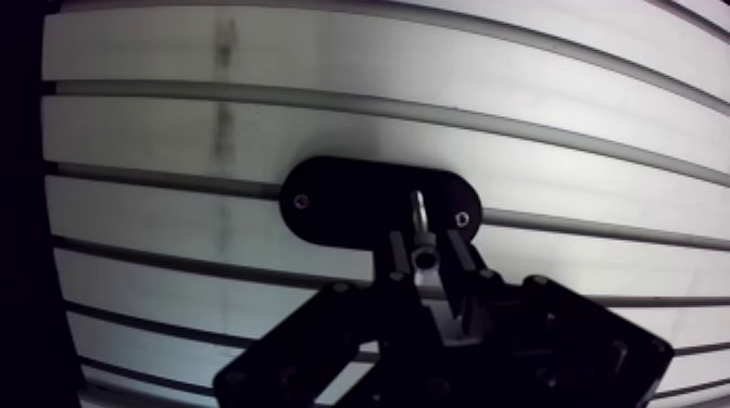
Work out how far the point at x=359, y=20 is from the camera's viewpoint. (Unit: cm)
About 18.9 centimeters.

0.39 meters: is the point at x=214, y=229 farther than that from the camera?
No

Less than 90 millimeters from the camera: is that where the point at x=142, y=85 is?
No

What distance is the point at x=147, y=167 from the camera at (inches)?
Around 8.3 inches.

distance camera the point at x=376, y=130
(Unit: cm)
About 20.6 centimeters from the camera.

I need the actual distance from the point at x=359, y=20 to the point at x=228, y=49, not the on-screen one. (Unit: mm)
Straight line: 66 millimeters.

